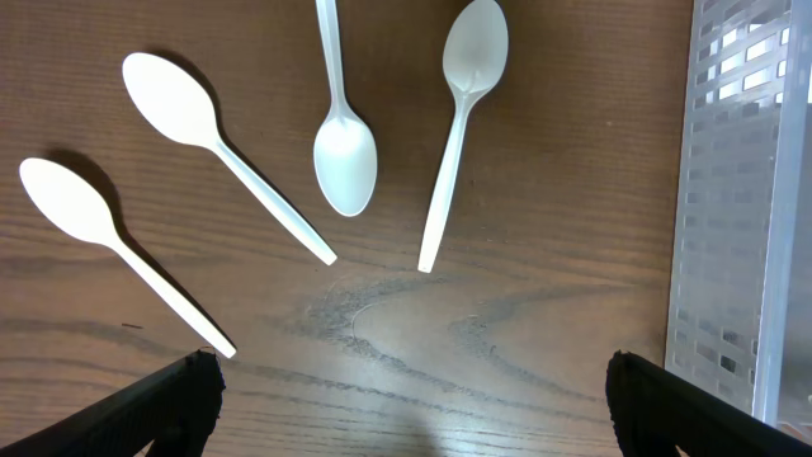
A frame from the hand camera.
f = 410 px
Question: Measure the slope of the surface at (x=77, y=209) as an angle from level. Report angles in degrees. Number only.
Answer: 9

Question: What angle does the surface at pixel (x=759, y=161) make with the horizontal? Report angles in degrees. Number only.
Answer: 79

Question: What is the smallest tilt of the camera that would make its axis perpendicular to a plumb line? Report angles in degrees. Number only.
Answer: 86

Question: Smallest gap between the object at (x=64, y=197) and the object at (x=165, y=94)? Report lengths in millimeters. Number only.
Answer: 55

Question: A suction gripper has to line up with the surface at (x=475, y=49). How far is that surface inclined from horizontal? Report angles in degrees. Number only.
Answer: 3

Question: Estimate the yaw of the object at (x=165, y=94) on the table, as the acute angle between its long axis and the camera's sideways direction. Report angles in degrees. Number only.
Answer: 48

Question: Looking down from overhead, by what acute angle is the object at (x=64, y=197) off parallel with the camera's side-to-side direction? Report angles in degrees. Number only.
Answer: 51

